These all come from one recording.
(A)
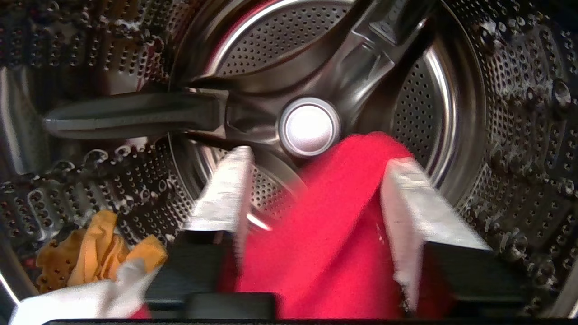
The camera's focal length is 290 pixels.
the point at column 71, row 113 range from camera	35.8 cm
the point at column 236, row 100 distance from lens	61.3 cm
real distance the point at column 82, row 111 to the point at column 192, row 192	25.7 cm
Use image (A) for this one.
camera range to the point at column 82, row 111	36.8 cm
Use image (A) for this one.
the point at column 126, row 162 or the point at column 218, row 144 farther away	The point at column 218, row 144
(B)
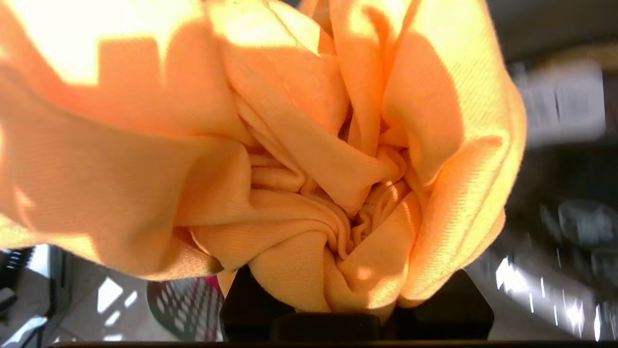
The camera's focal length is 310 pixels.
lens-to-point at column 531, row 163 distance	29.4 cm
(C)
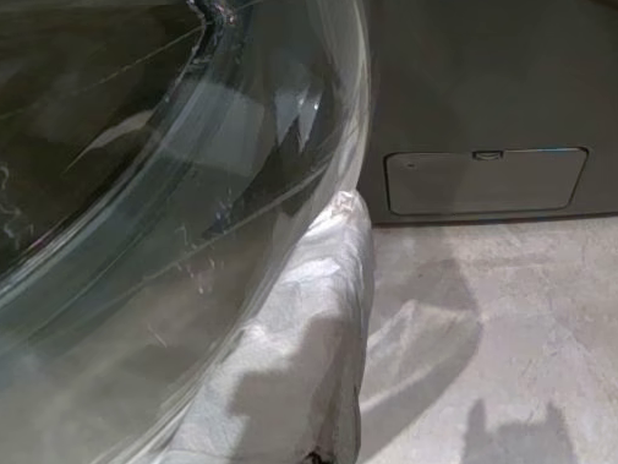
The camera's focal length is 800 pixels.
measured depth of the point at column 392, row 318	71.3 cm
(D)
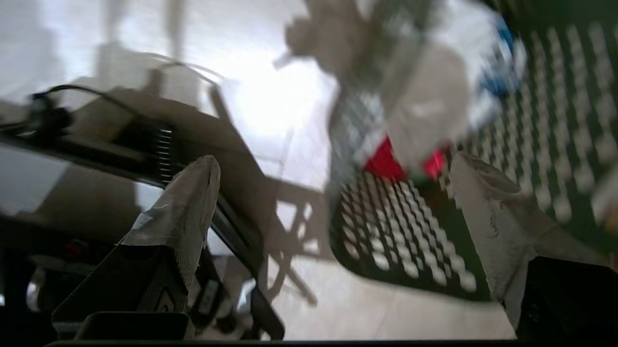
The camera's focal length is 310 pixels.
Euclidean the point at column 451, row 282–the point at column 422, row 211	14.8 cm
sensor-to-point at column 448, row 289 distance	37.5 cm
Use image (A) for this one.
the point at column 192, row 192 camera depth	58.2 cm
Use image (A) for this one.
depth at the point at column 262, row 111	61.3 cm
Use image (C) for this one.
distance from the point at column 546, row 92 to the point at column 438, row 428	30.3 cm
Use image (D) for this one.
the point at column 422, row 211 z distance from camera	51.7 cm
